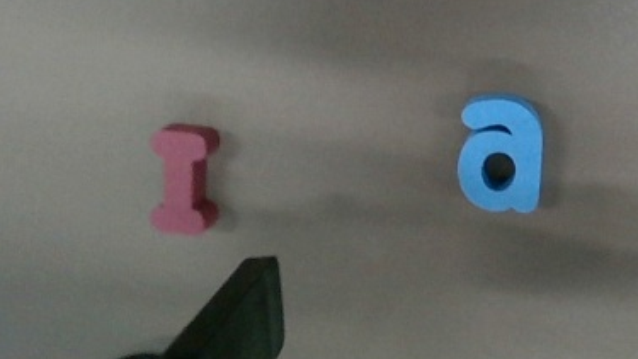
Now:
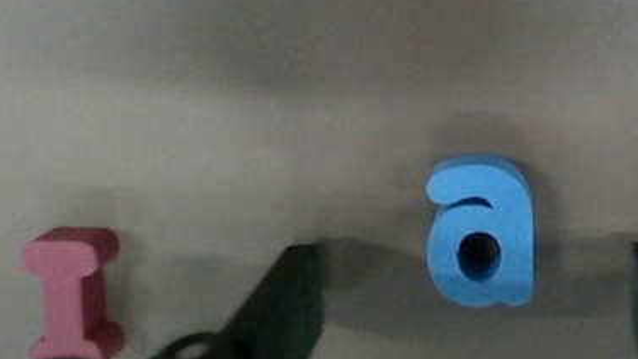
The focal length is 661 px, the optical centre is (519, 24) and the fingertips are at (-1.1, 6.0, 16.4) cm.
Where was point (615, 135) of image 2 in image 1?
[612, 88]
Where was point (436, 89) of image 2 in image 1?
[474, 39]
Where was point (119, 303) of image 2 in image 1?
[216, 187]
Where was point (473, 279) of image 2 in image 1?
[492, 189]
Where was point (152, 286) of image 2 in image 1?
[242, 176]
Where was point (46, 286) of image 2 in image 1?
[167, 165]
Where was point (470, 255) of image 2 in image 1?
[491, 169]
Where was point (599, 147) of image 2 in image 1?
[599, 96]
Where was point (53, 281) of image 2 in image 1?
[172, 162]
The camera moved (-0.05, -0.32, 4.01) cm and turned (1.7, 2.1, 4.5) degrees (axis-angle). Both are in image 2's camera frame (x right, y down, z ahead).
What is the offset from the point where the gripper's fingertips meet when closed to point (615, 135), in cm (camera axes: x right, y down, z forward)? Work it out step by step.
In image 1: (612, 88)
Lens distortion: small
Without the rotation = (612, 88) rotated by (-1.7, -2.1, -4.5) degrees = (593, 101)
Parallax in y = 101 - 135 = -34 px
Pixels from centre = 101 - 24 = 77 px
Depth = (focal length * move down - pixels from centre * move ahead) / parallax = (661 * (-0.32) - 77 * 4.01) / (-34) = (-211.52 - 308.77) / (-34) = -520.29 / (-34) = 15.3 cm
Right of the camera = (x - centre x) * depth / focal length = (615 - 519) * 15.3 / 661 = 2.2 cm
Down from the camera = (y - centre y) * depth / focal length = (135 - 24) * 15.3 / 661 = 2.6 cm
From the fingertips = (right, down, depth) - fingertips = (2.2, 2.6, 15.3) - (-1.1, 6.0, 16.4) = (3.3, -3.4, -1.1) cm
Would closing now pinch that exact spot? no
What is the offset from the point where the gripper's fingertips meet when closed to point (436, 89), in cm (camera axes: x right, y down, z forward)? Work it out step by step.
In image 1: (474, 39)
Lens distortion: small
Without the rotation = (474, 39) rotated by (-1.7, -2.1, -4.5) degrees = (452, 63)
Parallax in y = 63 - 89 = -26 px
Pixels from centre = 63 - 24 = 39 px
Depth = (focal length * move down - pixels from centre * move ahead) / parallax = (661 * (-0.32) - 39 * 4.01) / (-26) = (-211.52 - 156.39) / (-26) = -367.91 / (-26) = 14.2 cm
Right of the camera = (x - centre x) * depth / focal length = (436 - 519) * 14.2 / 661 = -1.8 cm
Down from the camera = (y - centre y) * depth / focal length = (89 - 24) * 14.2 / 661 = 1.4 cm
From the fingertips = (right, down, depth) - fingertips = (-1.8, 1.4, 14.2) - (-1.1, 6.0, 16.4) = (-0.7, -4.6, -2.2) cm
Would closing now pinch that exact spot? no
